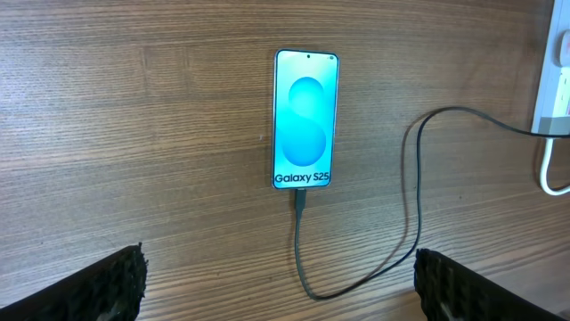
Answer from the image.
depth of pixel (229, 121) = 11.5in
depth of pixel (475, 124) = 15.7in
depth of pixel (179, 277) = 12.2in
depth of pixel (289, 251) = 13.7in
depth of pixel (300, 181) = 12.7in
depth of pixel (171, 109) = 10.8in
